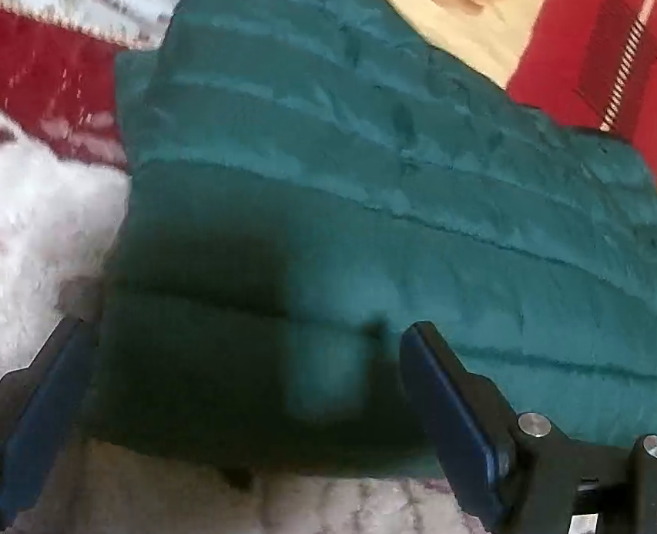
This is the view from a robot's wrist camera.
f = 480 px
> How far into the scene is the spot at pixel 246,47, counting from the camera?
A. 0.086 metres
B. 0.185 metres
B. 0.185 metres
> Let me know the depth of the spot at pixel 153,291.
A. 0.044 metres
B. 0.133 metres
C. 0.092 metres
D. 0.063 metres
B. 0.133 metres
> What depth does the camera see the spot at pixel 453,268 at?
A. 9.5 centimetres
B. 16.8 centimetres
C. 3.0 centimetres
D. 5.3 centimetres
B. 16.8 centimetres
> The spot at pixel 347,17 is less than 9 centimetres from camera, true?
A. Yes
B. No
B. No
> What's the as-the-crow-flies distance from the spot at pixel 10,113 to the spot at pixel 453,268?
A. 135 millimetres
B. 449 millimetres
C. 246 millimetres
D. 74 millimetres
C. 246 millimetres
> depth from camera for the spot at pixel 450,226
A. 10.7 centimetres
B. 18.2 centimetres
B. 18.2 centimetres
